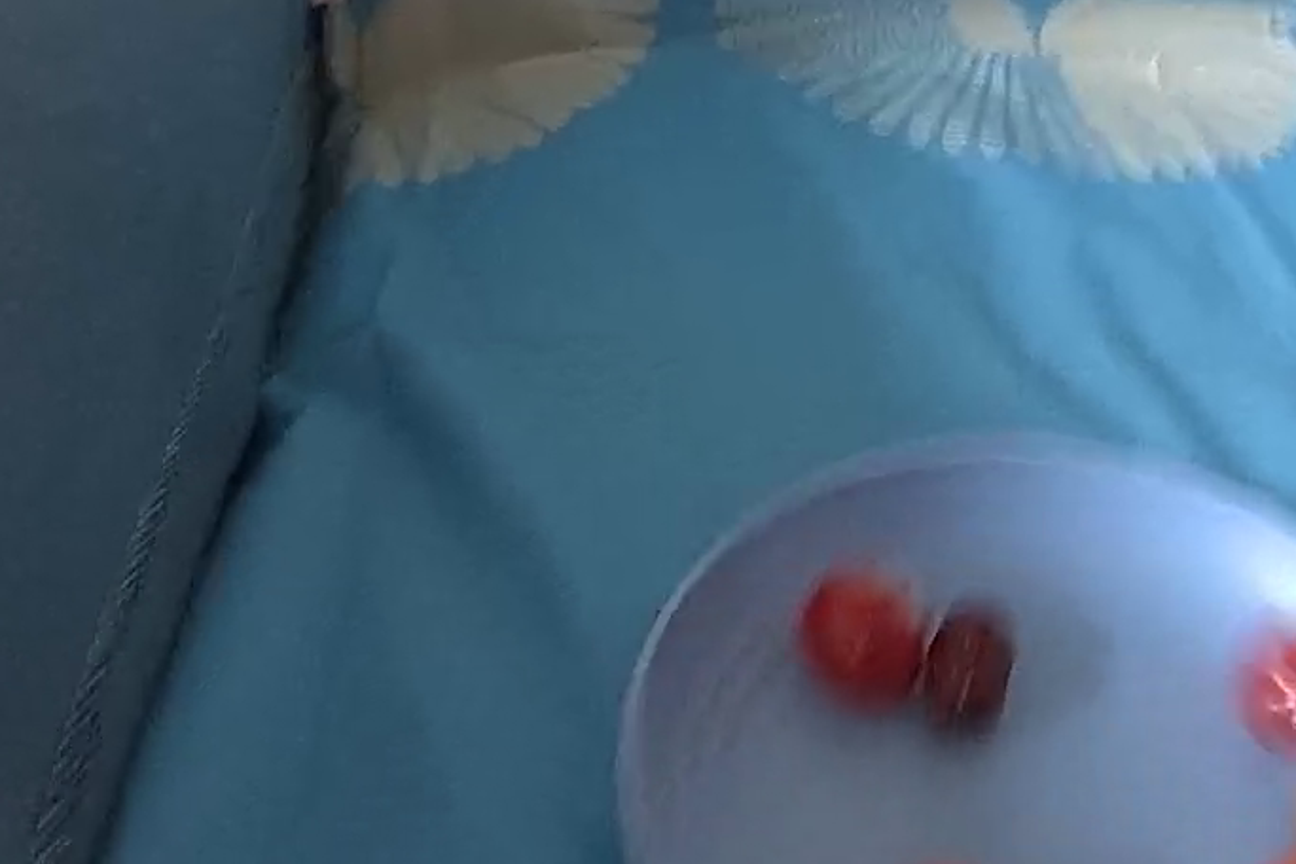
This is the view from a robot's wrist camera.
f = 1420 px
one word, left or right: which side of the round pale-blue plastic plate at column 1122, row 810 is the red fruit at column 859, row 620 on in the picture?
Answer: left
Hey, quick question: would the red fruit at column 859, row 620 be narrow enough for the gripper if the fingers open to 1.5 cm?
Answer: no
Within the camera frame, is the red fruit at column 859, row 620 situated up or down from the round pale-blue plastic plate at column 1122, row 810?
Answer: up
